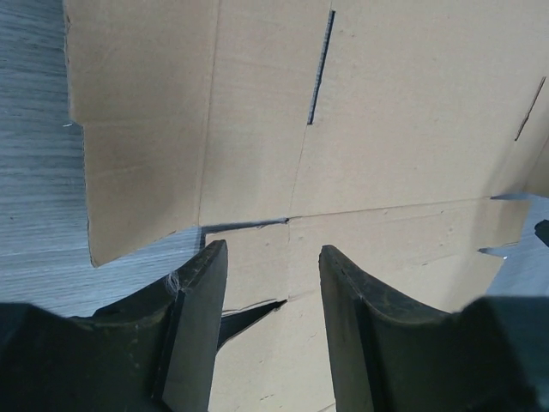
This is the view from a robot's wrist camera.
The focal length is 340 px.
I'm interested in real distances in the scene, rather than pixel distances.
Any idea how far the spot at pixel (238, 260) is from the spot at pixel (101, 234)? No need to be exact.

It's about 9 cm.

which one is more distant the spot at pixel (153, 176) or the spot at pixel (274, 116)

I'd go with the spot at pixel (274, 116).

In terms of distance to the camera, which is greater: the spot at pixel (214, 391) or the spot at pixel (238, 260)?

The more distant is the spot at pixel (214, 391).

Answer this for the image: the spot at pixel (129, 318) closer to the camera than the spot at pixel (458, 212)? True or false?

true

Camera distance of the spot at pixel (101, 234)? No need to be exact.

It's roughly 14 cm from the lens.

